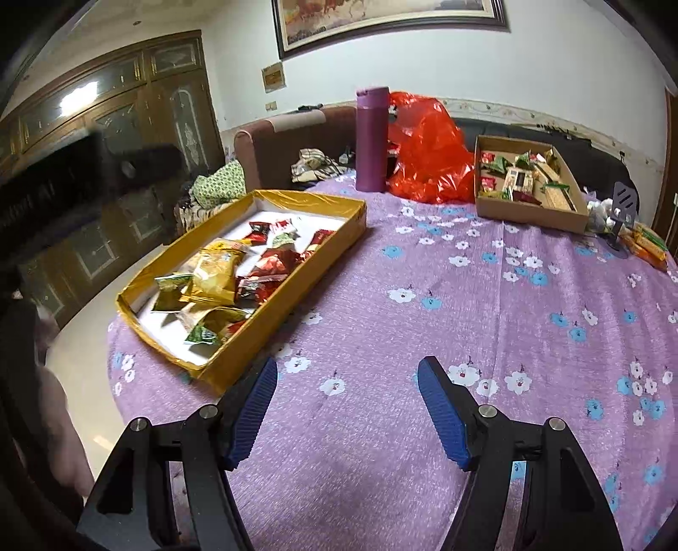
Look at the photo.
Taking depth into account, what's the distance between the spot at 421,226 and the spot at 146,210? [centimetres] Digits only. 314.4
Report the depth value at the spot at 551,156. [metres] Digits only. 0.363
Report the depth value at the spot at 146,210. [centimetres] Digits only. 223.5
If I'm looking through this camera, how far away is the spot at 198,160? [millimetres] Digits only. 2569
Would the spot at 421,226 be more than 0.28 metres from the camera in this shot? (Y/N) Y
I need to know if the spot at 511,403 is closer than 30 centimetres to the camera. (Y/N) Y
